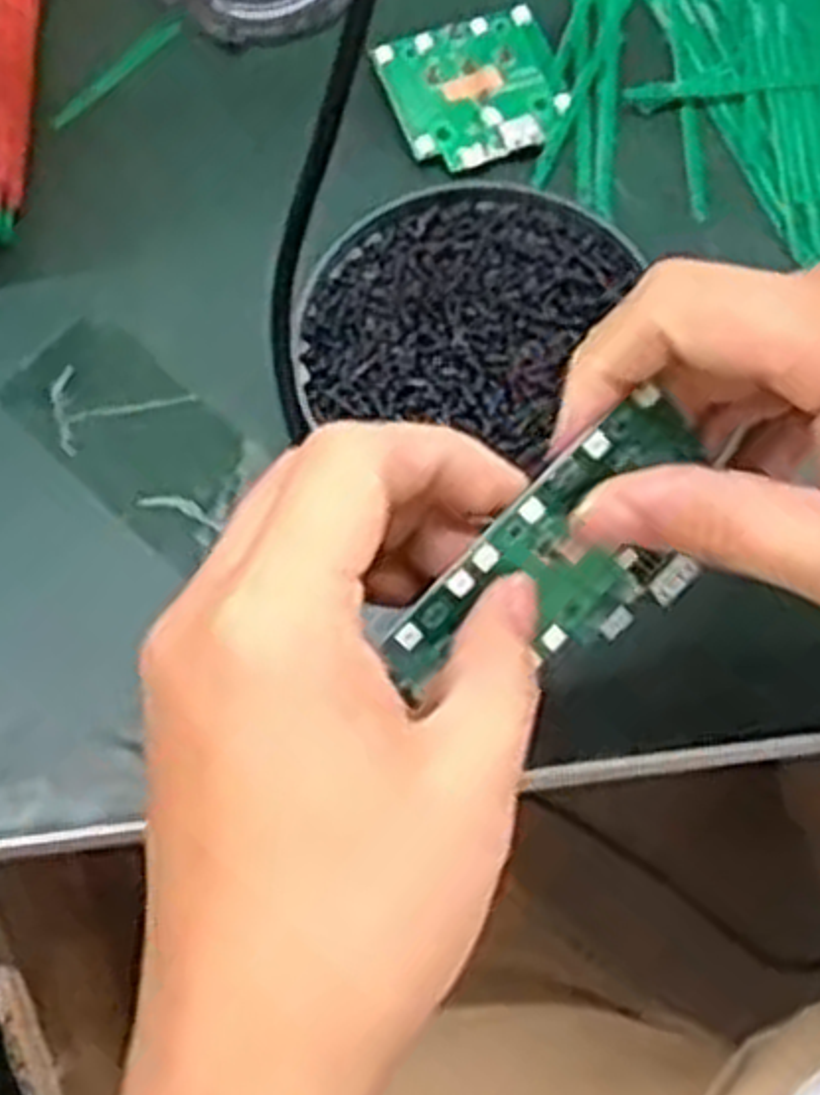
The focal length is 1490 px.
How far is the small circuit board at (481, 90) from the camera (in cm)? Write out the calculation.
Opposite edges: (394, 118), (555, 59)
Actual size ≈ 5.8 cm
Size in pixels = √((555 − 394)² + (118 − 59)²) = 171 px
Distance from the camera = focal length × actual size ÷ size in pixels = 1490 × 5.8 ÷ 171 = 50.5 cm
